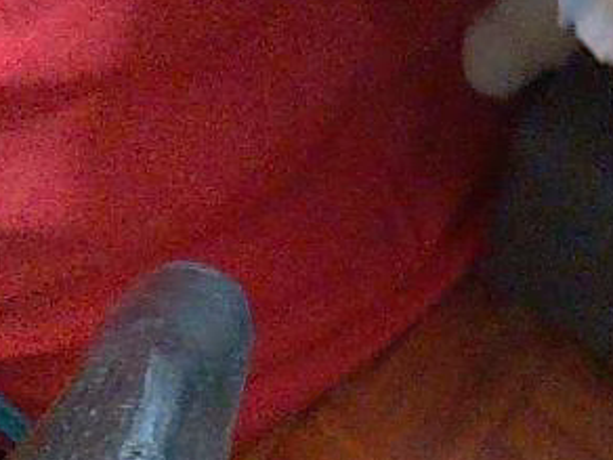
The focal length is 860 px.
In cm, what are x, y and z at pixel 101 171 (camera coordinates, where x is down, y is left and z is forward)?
(-2.2, 7.8, 33.2)

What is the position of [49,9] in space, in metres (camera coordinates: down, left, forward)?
(-0.069, 0.080, 0.275)

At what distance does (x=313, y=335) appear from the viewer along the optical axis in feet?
1.742

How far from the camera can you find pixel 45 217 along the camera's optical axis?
32.6 centimetres

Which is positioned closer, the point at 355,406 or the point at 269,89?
the point at 269,89

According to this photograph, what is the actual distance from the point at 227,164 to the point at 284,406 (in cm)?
22.1

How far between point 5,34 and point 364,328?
34.7 cm

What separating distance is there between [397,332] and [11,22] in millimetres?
381

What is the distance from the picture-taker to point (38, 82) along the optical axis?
0.289 meters

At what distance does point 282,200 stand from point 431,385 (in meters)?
0.233

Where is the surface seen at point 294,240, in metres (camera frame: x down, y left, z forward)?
(0.006, 0.007, 0.457)

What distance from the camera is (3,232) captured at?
31.7cm

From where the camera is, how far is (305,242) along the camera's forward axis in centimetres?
46.8

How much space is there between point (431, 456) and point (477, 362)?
7.7 cm

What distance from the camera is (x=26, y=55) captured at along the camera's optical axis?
10.99 inches

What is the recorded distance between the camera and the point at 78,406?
7.0cm

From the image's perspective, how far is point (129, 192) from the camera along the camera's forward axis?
0.348m

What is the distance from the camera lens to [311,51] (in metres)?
0.387
